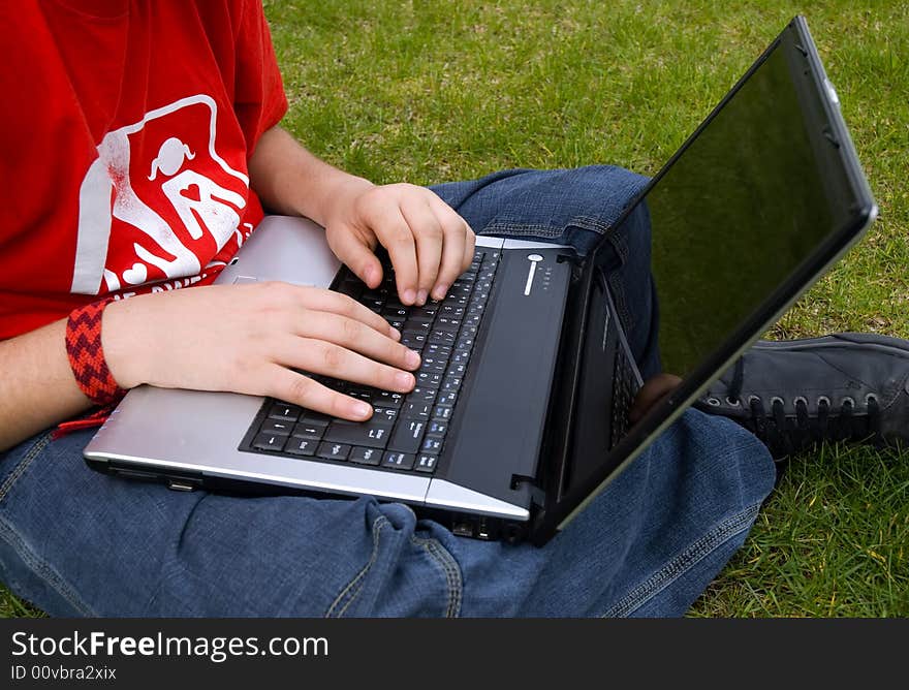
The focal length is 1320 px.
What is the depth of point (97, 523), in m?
0.780
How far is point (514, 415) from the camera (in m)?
0.800
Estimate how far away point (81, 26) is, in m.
0.781
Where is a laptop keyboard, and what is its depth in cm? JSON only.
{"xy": [394, 413], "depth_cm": 79.4}
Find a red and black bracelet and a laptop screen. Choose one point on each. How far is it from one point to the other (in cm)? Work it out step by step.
Red and black bracelet: pixel (91, 354), depth: about 79.8 cm
Laptop screen: pixel (724, 241), depth: about 78.3 cm
Difference across the image: about 38.5 cm
Depth difference = 79.8 - 78.3 = 1.5 cm
Straight-line distance = sqrt(difference across the image^2 + depth difference^2) = sqrt(38.5^2 + 1.5^2) = 38.5 cm
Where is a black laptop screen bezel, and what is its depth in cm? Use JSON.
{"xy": [775, 305], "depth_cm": 66.6}
